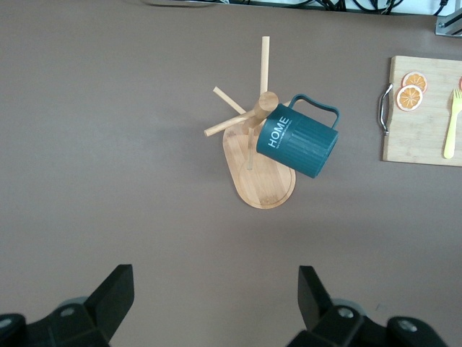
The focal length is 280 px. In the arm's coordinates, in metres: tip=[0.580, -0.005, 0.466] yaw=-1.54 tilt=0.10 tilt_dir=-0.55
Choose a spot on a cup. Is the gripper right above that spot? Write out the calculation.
Cup: pixel (297, 141)
Going straight down, the gripper lands at: (218, 202)
Error right in the picture ≈ 0.110 m
Error up in the picture ≈ 0.107 m
Picture right, in the arm's axes = (cos(yaw), sin(yaw)) = (cos(-1.54), sin(-1.54)) = (0.031, -1.000)
Picture up, in the arm's axes = (-sin(yaw), cos(yaw)) = (1.000, 0.031)
Move = error right * picture right + error up * picture up = 0.110 * (0.031, -1.000) + 0.107 * (1.000, 0.031) = (0.110, -0.107) m
New position = tip + move = (0.580, -0.005) + (0.110, -0.107) = (0.690, -0.112) m
Distance to move = sqrt(0.110^2 + (-0.107)^2) = 0.153 m
Lined up (within 0.02 m)? 0.153 >= 0.02, so no
